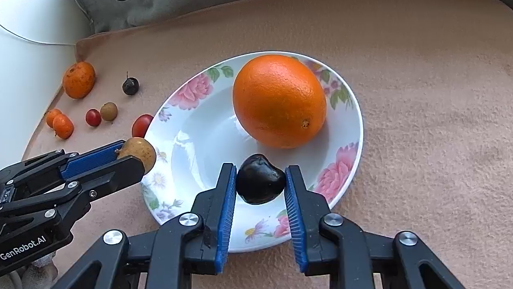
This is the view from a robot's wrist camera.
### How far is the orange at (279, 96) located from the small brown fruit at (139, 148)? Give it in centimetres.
That's roughly 9.9 cm.

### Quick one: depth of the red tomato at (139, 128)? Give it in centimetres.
About 23.8 cm.

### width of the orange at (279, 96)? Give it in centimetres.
About 6.4 cm across.

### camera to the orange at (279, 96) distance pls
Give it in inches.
It's roughly 6.1 in from the lens.

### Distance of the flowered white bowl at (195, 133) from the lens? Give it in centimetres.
The camera is 22.7 cm from the flowered white bowl at (195, 133).

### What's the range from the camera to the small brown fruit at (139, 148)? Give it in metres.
Looks like 0.154 m.

